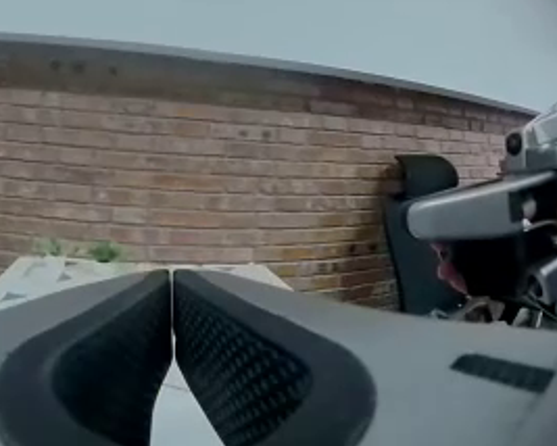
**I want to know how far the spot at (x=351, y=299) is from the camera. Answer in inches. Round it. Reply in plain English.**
The distance between the lens and the spot at (x=351, y=299) is 54 inches.

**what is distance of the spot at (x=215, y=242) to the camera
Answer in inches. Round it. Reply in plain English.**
By my estimate, the spot at (x=215, y=242) is 42 inches from the camera.

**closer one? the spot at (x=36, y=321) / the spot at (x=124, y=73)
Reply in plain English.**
Measured from the camera, the closer of the spot at (x=36, y=321) and the spot at (x=124, y=73) is the spot at (x=36, y=321).

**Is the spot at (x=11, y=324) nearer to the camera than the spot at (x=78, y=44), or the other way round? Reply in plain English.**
Of the two, the spot at (x=78, y=44) and the spot at (x=11, y=324), the one nearest the camera is the spot at (x=11, y=324).

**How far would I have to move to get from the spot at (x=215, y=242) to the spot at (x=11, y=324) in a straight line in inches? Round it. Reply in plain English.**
The actual distance between the spot at (x=215, y=242) and the spot at (x=11, y=324) is close to 40 inches.

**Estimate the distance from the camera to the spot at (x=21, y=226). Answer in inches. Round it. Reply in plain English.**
Relative to the camera, the spot at (x=21, y=226) sits at a depth of 31 inches.

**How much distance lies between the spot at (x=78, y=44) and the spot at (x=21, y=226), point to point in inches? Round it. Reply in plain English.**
The straight-line distance between the spot at (x=78, y=44) and the spot at (x=21, y=226) is 24 inches.

